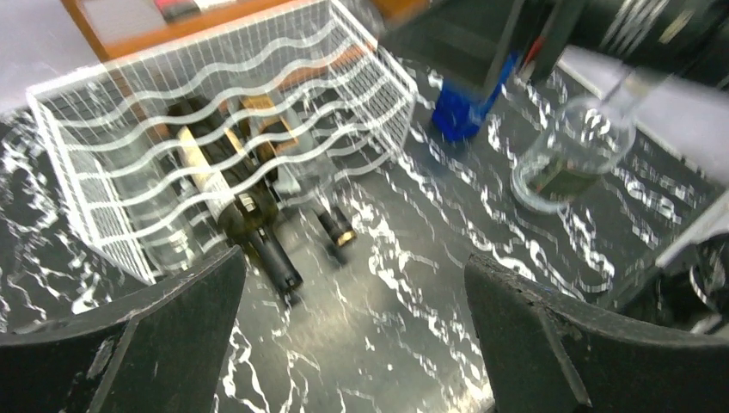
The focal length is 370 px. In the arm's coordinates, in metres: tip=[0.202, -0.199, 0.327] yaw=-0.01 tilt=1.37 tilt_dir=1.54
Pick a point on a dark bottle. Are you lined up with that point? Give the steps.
Dark bottle: at (244, 212)
Where the gripper would land if lowered straight down: (329, 355)
Offset right in the picture ≈ -0.105 m
Offset up in the picture ≈ 0.146 m
Picture right, in the arm's axes = (cos(yaw), sin(yaw)) = (cos(-0.01), sin(-0.01)) = (1.000, -0.010)
Picture up, in the arm's axes = (-sin(yaw), cos(yaw)) = (0.010, 1.000)
Move = offset right × picture right + offset up × picture up = -0.105 × (1.000, -0.010) + 0.146 × (0.010, 1.000) = (-0.104, 0.147) m
Target = tip + move = (0.202, -0.199) + (-0.104, 0.147) = (0.098, -0.052) m
Distance to move = √((-0.104)² + 0.147²) = 0.180 m
Lined up (within 0.02 m)? 0.180 ≥ 0.02, so no
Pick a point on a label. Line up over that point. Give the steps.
Label: at (560, 182)
Where the gripper would land if lowered straight down: (329, 355)
Offset right in the picture ≈ 0.283 m
Offset up in the picture ≈ 0.198 m
Picture right, in the arm's axes = (cos(yaw), sin(yaw)) = (cos(-0.01), sin(-0.01)) = (1.000, -0.010)
Picture up, in the arm's axes = (-sin(yaw), cos(yaw)) = (0.010, 1.000)
Move = offset right × picture right + offset up × picture up = 0.283 × (1.000, -0.010) + 0.198 × (0.010, 1.000) = (0.285, 0.195) m
Target = tip + move = (0.202, -0.199) + (0.285, 0.195) = (0.487, -0.004) m
Distance to move = √(0.285² + 0.195²) = 0.345 m
Lined up already (within 0.02 m)? 0.345 ≥ 0.02, so no
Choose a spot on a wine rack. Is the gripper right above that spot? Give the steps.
Wine rack: at (299, 45)
Where the gripper would land if lowered straight down: (329, 355)
Offset right in the picture ≈ -0.059 m
Offset up in the picture ≈ 0.383 m
Picture right, in the arm's axes = (cos(yaw), sin(yaw)) = (cos(-0.01), sin(-0.01)) = (1.000, -0.010)
Picture up, in the arm's axes = (-sin(yaw), cos(yaw)) = (0.010, 1.000)
Move = offset right × picture right + offset up × picture up = -0.059 × (1.000, -0.010) + 0.383 × (0.010, 1.000) = (-0.055, 0.384) m
Target = tip + move = (0.202, -0.199) + (-0.055, 0.384) = (0.147, 0.185) m
Distance to move = √((-0.055)² + 0.384²) = 0.388 m
Lined up (within 0.02 m)? 0.388 ≥ 0.02, so no
